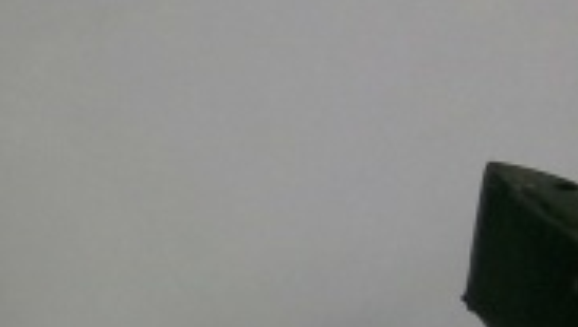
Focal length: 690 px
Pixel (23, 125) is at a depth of 25.7 centimeters.
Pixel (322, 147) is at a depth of 30.4 centimeters.
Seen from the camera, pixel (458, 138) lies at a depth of 33.1 centimeters.
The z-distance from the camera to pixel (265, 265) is 28.3 centimeters.
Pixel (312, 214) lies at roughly 29.6 centimeters from the camera.
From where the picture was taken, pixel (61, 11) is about 27.3 centimeters away.
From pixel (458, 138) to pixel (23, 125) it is 19.3 centimeters.
